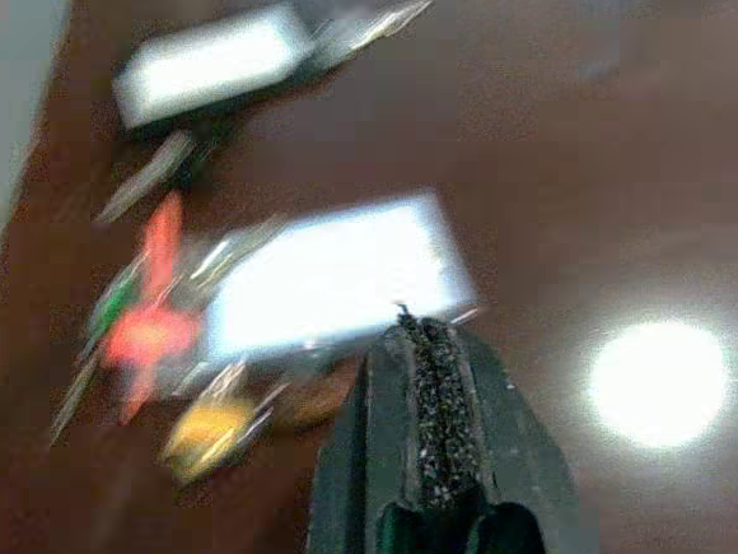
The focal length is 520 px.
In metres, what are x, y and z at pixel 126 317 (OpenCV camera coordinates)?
(-0.087, 0.015, 0.186)

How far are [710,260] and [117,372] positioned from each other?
20.5cm

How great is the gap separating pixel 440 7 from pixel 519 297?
0.633 feet

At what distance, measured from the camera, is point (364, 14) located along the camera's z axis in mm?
289

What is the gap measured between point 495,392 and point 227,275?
0.431 feet

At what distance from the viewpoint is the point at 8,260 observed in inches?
8.45

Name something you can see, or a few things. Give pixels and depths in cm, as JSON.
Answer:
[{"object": "white card", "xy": [336, 277], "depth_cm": 18.5}, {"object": "red tag", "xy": [148, 329], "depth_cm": 18.2}]

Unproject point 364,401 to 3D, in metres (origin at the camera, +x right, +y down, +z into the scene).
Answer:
(-0.001, 0.020, 0.083)

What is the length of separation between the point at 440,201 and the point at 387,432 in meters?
0.139

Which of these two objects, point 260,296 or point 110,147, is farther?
point 110,147

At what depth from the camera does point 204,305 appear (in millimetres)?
184

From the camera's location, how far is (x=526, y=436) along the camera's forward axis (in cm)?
7.6

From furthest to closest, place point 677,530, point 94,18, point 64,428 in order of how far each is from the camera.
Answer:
point 94,18
point 64,428
point 677,530

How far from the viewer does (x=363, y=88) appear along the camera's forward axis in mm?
251

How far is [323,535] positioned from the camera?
2.51 inches

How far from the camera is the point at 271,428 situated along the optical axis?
15.7 cm

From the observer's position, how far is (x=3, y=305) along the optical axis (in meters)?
0.200

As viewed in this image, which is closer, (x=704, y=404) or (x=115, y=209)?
(x=704, y=404)
